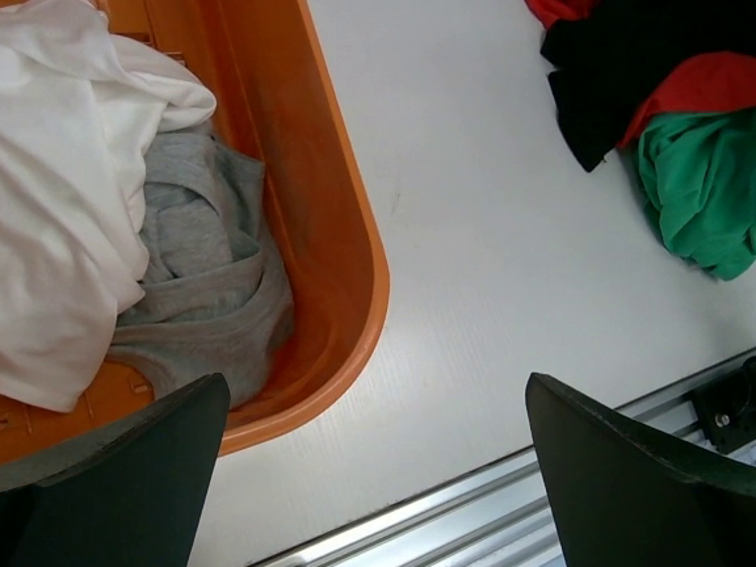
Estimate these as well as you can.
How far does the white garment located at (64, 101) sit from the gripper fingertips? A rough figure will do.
224 mm

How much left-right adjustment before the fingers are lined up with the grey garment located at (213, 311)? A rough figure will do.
99 mm left

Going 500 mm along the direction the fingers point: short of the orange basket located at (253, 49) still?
no

